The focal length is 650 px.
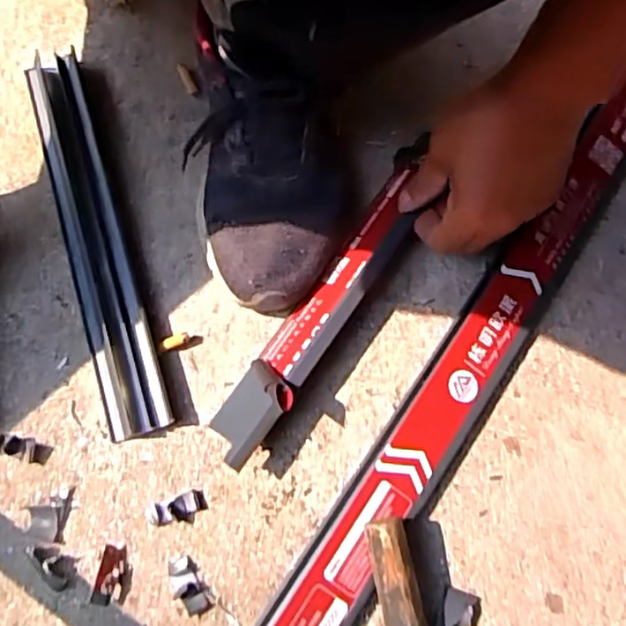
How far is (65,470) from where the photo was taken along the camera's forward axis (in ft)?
1.467

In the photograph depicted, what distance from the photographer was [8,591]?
42.1 cm

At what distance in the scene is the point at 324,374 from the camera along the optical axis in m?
0.476

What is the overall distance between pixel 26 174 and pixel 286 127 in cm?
21.8

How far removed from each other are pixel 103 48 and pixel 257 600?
0.463 m

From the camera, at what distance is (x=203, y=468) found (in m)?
0.453

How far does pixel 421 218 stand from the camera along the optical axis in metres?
0.488

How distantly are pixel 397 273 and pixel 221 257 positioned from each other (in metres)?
0.137

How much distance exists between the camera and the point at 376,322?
49.2 cm

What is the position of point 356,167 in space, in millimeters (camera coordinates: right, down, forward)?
(35, -118, 521)

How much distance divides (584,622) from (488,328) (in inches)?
8.08

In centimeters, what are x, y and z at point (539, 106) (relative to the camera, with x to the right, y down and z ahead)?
(13.2, -12.0, 37.6)

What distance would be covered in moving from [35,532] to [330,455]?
204 millimetres

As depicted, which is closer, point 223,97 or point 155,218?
point 223,97

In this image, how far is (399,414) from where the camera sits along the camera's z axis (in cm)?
45.4

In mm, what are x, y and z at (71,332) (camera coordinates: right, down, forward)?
(-178, 15, 478)

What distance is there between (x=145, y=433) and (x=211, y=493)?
0.205 ft

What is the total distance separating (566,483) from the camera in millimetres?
459

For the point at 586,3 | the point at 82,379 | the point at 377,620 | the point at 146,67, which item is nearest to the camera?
the point at 586,3

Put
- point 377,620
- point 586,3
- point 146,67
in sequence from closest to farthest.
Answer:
point 586,3 → point 377,620 → point 146,67

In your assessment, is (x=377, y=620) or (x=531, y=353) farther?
(x=531, y=353)

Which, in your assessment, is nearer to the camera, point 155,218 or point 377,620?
point 377,620

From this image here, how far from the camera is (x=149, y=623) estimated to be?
16.53 inches
